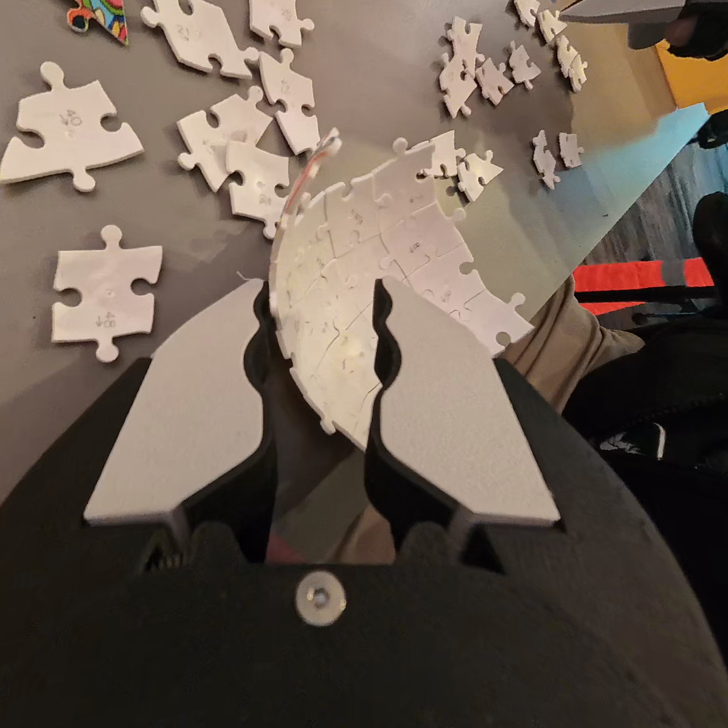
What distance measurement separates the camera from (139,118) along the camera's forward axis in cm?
11.7

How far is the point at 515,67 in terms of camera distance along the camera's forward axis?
274 millimetres

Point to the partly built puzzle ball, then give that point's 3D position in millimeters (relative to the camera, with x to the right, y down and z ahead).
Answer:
(394,245), at (11, -51, 168)

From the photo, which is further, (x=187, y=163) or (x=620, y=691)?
(x=187, y=163)

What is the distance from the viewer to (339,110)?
173 millimetres

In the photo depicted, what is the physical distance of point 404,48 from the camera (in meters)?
0.202

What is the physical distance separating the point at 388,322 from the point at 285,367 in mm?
65

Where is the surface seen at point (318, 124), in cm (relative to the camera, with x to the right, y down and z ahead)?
(-2.1, -10.5, 16.5)

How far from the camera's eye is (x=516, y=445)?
7.8cm

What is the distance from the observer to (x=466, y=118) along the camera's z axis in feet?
0.778

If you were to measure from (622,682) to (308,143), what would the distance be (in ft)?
0.563

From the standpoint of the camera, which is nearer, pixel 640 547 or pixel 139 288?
pixel 640 547

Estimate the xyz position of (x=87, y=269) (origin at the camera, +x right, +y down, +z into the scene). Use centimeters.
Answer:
(-8.1, -2.8, 10.8)

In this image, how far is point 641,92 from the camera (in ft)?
1.491

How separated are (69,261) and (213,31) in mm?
101

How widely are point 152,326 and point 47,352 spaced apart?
28mm

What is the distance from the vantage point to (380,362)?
0.344ft

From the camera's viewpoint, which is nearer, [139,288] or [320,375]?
[139,288]
